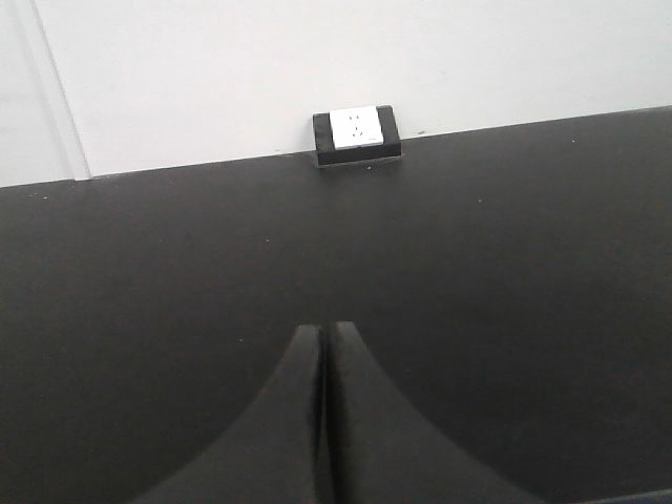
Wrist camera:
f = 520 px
> The wall socket at (355, 126) width? I need it in cm.
9
